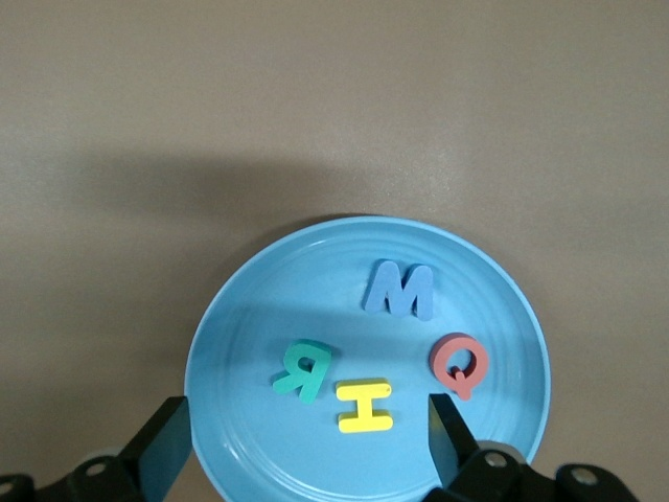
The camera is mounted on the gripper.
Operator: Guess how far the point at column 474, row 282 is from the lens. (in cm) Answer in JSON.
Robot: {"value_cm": 21.9}
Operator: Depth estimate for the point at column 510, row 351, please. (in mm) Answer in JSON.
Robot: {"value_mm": 227}
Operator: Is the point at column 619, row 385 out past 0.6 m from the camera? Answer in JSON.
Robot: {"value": false}
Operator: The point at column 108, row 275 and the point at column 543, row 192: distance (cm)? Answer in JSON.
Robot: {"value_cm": 25.1}
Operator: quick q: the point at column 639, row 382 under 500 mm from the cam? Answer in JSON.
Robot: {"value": true}
